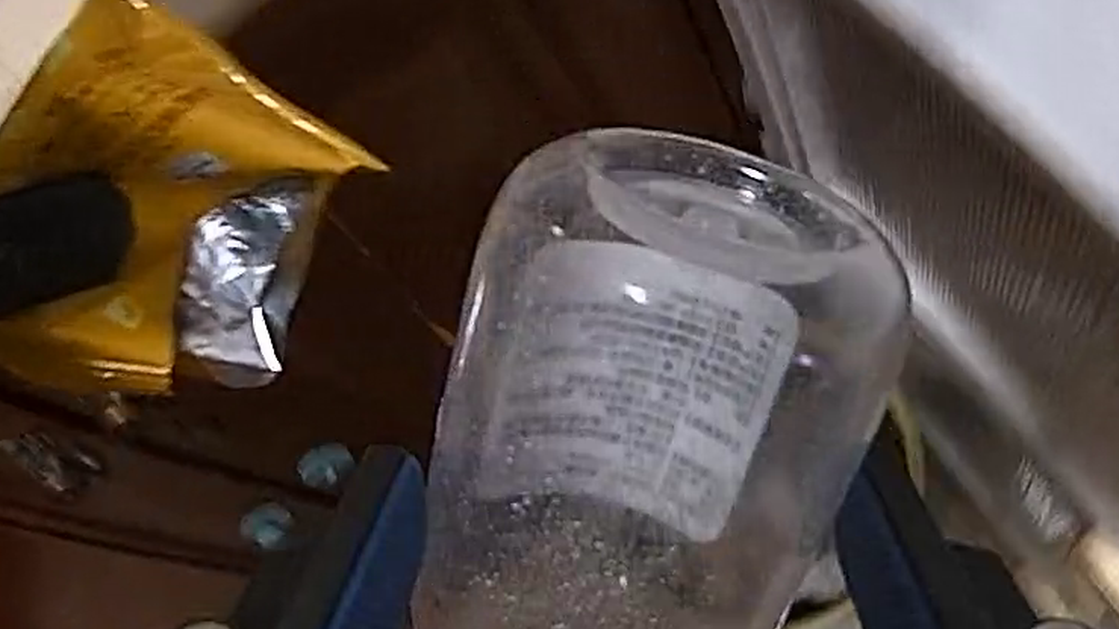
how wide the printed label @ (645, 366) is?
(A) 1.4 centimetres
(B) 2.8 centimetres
B
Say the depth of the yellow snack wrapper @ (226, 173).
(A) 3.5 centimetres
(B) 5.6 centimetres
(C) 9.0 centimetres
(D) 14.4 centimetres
D
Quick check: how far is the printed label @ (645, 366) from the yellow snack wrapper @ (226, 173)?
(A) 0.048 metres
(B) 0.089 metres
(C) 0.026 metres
B
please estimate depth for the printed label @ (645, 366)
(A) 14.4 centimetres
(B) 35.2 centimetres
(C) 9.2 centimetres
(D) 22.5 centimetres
C
